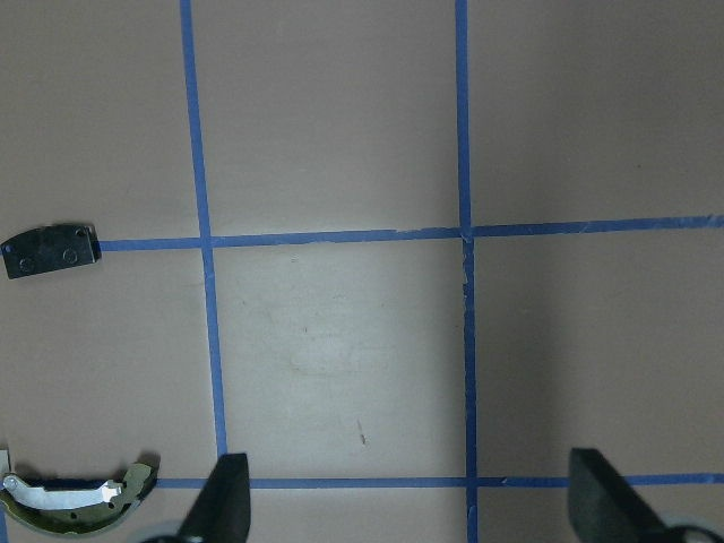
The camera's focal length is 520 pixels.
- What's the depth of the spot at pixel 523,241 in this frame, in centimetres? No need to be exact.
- It's roughly 47 centimetres from the lens.
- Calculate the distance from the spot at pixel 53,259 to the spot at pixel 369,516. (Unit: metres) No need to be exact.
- roughly 0.39 metres
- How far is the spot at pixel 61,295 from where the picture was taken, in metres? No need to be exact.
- Its depth is about 0.50 metres.
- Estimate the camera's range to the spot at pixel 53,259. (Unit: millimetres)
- I'd estimate 489 millimetres.
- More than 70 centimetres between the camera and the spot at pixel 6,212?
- Nope
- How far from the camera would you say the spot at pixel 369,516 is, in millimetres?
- 512 millimetres.
